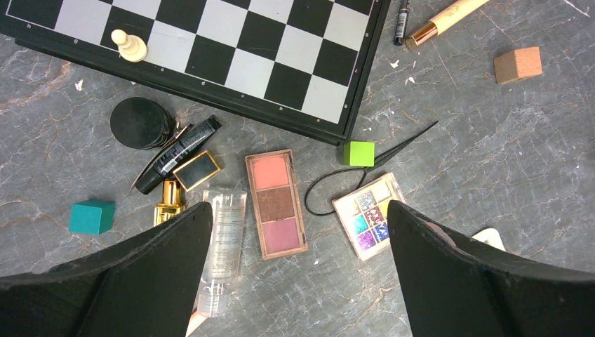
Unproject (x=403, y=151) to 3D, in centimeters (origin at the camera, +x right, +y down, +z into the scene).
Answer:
(11.0, -2.0, 33.1)

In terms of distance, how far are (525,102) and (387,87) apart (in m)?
0.17

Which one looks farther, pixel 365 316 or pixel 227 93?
pixel 365 316

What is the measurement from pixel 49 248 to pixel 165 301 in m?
0.27

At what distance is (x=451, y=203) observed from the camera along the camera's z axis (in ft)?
1.12

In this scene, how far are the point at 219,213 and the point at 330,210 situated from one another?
11.5cm

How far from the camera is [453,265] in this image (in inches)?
3.27

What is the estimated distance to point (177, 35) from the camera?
0.849 ft

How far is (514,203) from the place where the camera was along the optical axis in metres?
0.35

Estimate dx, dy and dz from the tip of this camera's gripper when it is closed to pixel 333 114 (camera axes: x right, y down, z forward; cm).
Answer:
(3.1, -6.9, 13.1)

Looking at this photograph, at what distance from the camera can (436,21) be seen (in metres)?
0.31

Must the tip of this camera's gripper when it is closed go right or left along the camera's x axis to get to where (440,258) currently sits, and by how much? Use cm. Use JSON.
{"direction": "right", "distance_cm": 4.4}

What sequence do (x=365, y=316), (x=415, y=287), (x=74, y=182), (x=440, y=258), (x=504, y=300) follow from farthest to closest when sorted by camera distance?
(x=365, y=316), (x=74, y=182), (x=415, y=287), (x=440, y=258), (x=504, y=300)

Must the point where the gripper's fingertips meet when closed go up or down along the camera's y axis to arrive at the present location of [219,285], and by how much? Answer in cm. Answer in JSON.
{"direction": "down", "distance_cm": 8.8}

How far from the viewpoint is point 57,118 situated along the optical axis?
0.924ft

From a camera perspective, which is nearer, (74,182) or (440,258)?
(440,258)

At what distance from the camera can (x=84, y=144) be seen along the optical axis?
0.28 metres

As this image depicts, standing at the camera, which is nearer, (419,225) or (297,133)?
(419,225)

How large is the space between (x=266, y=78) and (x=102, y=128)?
0.17 m

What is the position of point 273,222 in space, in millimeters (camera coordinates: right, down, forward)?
(-29, 54, 306)

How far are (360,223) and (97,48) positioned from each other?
0.948ft

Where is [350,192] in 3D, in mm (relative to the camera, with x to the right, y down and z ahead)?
(51, 24, 323)

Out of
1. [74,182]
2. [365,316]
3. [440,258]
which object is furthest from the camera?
[365,316]

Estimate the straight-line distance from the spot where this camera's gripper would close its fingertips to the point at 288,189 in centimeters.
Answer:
15.9

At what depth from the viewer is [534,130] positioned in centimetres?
35.3

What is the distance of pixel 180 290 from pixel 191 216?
0.03 m

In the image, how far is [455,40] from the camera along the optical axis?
0.34 m
